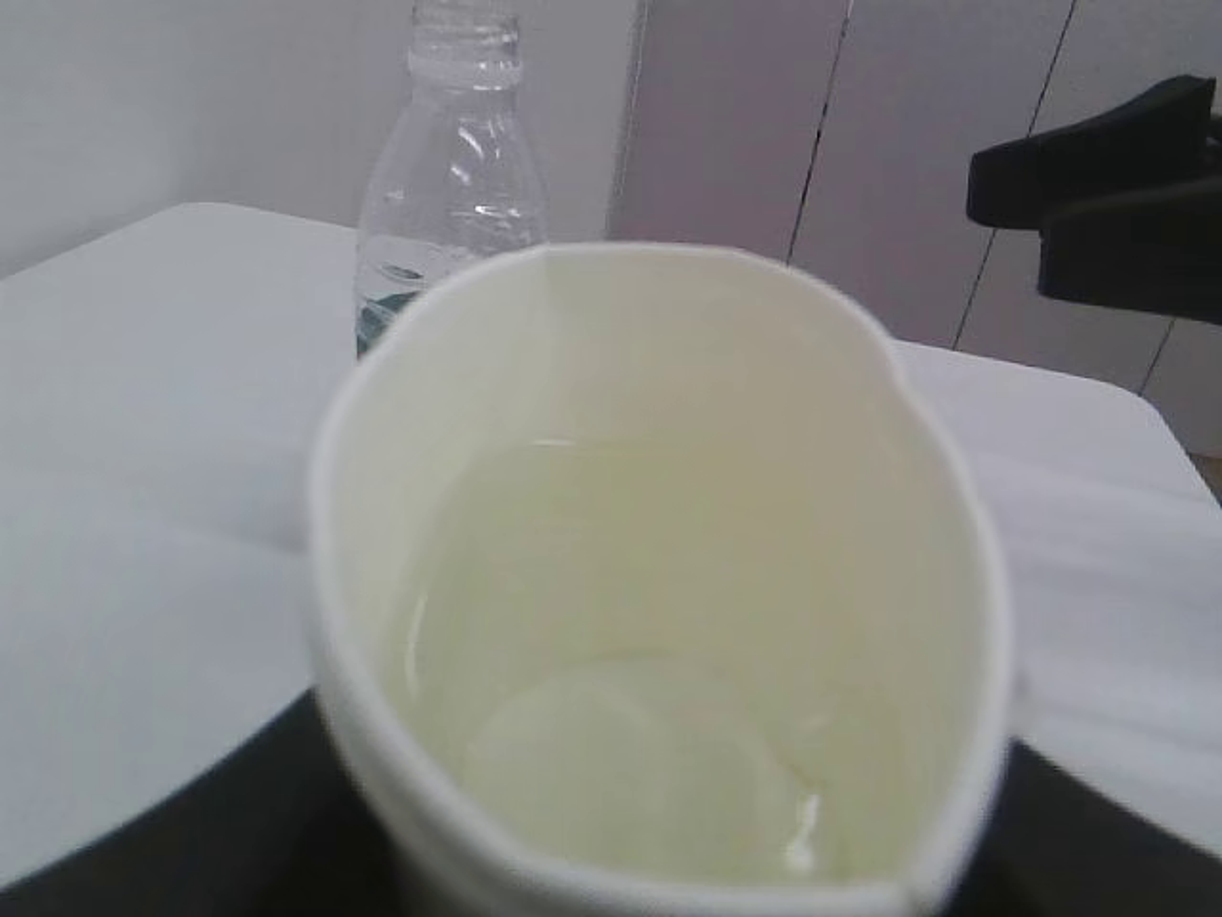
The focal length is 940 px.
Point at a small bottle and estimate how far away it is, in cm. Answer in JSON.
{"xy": [455, 191], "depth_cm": 26.3}
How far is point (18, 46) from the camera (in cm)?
43.6
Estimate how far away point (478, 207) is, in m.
0.266
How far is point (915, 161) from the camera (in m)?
1.828
